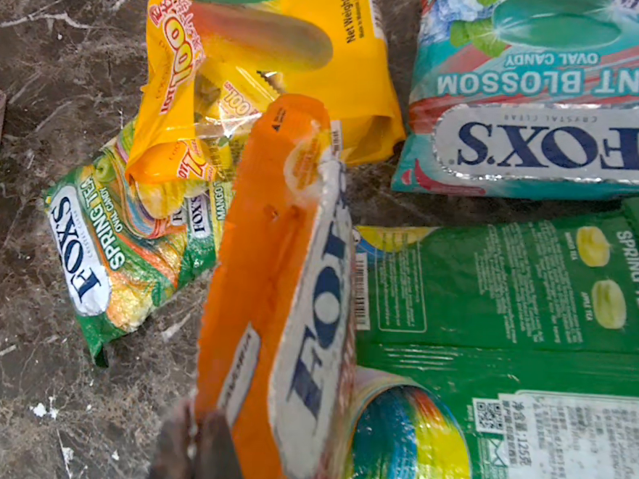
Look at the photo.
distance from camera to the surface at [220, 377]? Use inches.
The surface at [220, 377] appears at a camera distance of 4.0 inches.
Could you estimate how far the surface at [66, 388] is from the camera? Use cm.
The camera is separated from the surface at [66, 388] by 31.2 centimeters.
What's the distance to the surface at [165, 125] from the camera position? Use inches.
The estimated depth of the surface at [165, 125] from the camera is 9.8 inches.
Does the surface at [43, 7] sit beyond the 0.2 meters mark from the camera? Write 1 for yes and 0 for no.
1
